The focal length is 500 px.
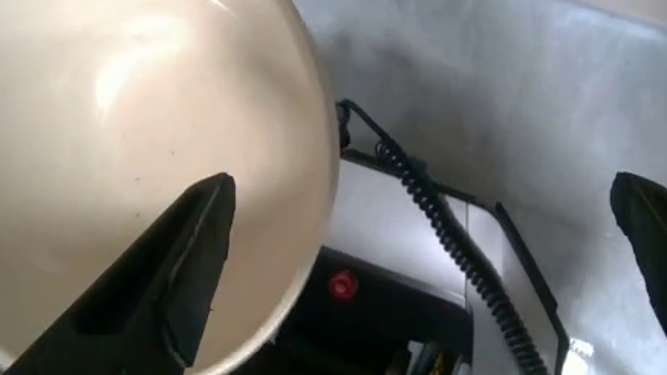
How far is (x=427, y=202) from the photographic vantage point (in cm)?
46.4

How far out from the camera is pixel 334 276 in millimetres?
542

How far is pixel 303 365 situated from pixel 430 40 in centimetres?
46.2

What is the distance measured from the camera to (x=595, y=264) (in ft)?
2.22

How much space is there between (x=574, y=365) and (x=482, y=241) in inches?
16.00

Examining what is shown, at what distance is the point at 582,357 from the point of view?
71.7 cm

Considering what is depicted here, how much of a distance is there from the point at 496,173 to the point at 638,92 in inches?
8.52

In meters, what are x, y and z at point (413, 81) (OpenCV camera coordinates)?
(0.117, -0.152, 0.717)

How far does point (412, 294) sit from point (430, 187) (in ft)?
0.41

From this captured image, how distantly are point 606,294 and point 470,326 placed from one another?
1.071 feet

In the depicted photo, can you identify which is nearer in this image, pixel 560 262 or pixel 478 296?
pixel 478 296

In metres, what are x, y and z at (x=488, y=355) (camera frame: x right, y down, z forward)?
(0.151, 0.164, 0.468)

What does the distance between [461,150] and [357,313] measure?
29.3cm

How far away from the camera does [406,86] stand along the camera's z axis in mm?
720

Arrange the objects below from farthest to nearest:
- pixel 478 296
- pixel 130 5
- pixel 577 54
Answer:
pixel 577 54 > pixel 478 296 > pixel 130 5

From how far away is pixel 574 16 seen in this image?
638 millimetres

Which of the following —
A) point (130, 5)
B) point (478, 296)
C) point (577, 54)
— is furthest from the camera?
point (577, 54)

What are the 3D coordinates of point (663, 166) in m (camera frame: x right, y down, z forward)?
(0.446, -0.029, 0.630)

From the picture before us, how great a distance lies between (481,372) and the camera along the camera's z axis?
477 millimetres

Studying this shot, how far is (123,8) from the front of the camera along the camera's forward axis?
0.19m

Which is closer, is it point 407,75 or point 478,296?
point 478,296

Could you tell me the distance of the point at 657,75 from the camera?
2.035 feet

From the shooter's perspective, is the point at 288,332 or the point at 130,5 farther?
the point at 288,332
